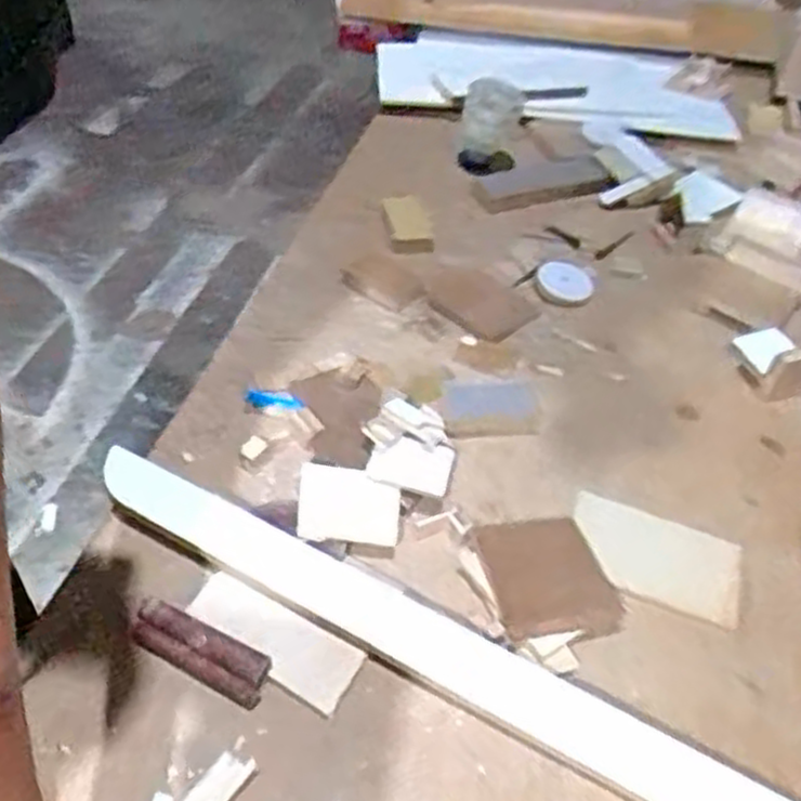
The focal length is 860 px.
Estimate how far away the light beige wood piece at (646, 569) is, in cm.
67.2
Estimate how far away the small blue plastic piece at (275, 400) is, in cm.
76.9
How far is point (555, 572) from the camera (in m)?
0.64
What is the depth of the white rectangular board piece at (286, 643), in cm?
61.2
